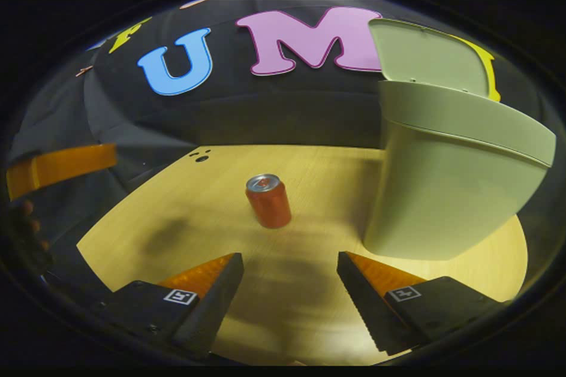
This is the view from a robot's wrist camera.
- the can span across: 2.3in.
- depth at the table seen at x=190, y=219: 14.4in.
